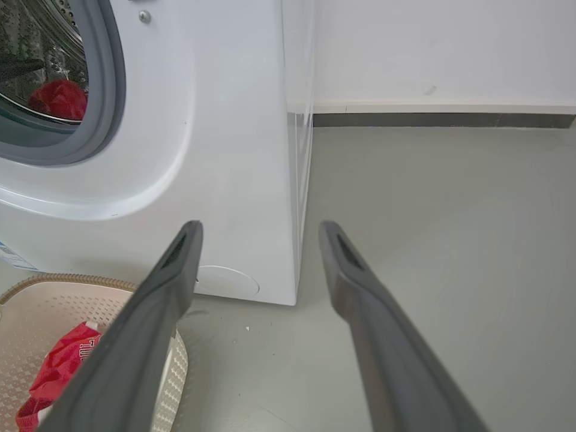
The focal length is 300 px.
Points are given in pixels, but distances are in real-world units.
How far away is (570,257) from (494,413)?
0.34 meters

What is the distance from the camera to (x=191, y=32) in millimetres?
190

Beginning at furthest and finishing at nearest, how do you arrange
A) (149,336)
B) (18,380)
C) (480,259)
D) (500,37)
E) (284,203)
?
(500,37)
(480,259)
(18,380)
(284,203)
(149,336)

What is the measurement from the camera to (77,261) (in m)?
0.49

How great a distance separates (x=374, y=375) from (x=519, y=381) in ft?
1.76

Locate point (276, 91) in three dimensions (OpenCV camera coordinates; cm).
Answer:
(-0.9, -9.3, 21.9)

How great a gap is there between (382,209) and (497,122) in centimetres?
44.4

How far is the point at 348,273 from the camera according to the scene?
0.09 m

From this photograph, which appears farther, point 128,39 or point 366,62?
point 366,62

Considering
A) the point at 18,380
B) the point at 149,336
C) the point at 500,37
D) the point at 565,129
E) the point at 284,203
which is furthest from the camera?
the point at 565,129

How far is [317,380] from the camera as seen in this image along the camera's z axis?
0.46 m

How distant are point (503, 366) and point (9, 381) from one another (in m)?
0.75

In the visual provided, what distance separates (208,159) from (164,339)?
0.22m

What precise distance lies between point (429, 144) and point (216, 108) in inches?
28.71

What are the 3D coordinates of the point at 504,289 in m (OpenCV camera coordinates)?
(0.373, 0.127, 0.544)

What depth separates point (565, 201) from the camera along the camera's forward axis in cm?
66.1

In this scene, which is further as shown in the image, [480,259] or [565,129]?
[565,129]

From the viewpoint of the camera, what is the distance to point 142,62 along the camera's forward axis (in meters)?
0.23

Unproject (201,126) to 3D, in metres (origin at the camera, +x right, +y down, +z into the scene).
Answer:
(-0.074, -0.077, 0.245)

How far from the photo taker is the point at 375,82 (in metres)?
0.79

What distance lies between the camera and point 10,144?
1.042 feet

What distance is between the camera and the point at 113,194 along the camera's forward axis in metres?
0.36

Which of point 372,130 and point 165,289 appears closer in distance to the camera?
point 165,289
